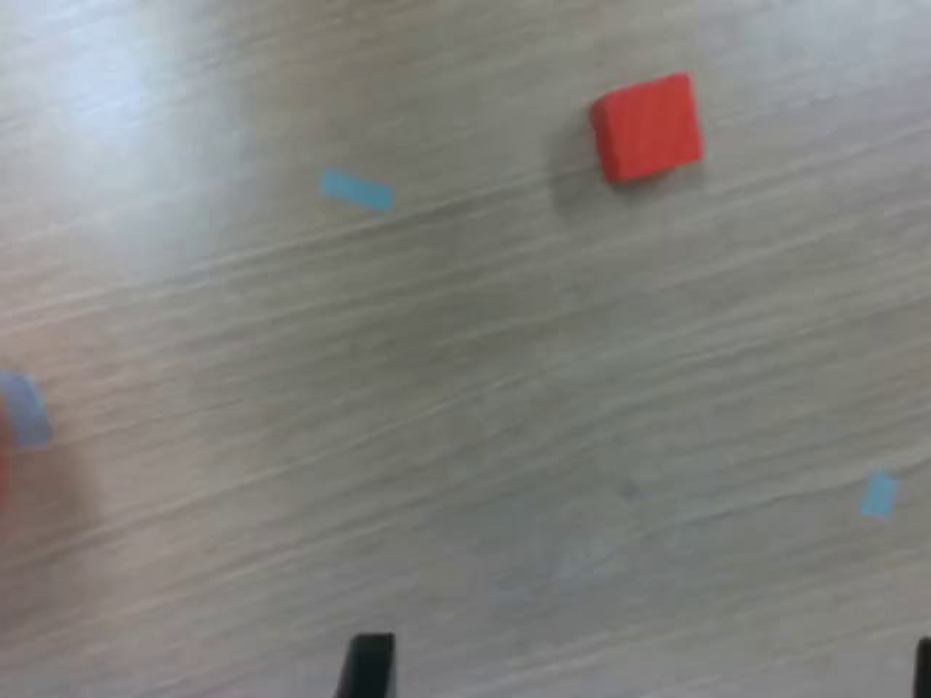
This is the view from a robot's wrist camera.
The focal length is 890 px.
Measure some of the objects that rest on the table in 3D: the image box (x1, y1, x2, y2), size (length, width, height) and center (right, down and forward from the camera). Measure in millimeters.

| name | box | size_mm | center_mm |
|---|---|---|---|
| red object | [591, 73, 703, 182] | [28, 26, 26] | [53, -67, 275] |

